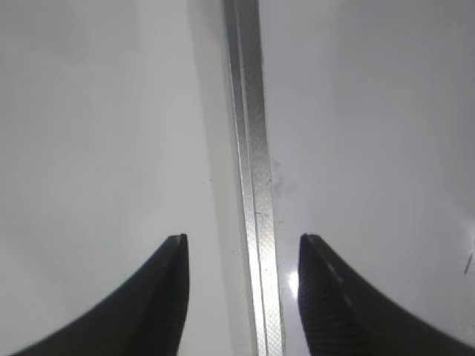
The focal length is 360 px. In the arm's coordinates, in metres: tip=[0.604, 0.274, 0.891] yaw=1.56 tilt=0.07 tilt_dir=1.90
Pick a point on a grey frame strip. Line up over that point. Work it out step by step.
Grey frame strip: at (243, 25)
Where the gripper would land: (233, 180)
Gap right in the picture ≈ 0.004 m
Gap up in the picture ≈ 0.077 m
Picture right, in the arm's axes = (cos(yaw), sin(yaw)) = (cos(1.56), sin(1.56)) = (0.011, 1.000)
Picture up, in the arm's axes = (-sin(yaw), cos(yaw)) = (-1.000, 0.011)
Move = gap right × picture right + gap up × picture up = 0.004 × (0.011, 1.000) + 0.077 × (-1.000, 0.011) = (-0.077, 0.005) m
Target = tip + move = (0.604, 0.274) + (-0.077, 0.005) = (0.527, 0.279) m
Length of the move = √((-0.077)² + 0.005²) = 0.077 m
Lined up before the move (within 0.02 m)? 0.077 ≥ 0.02, so no
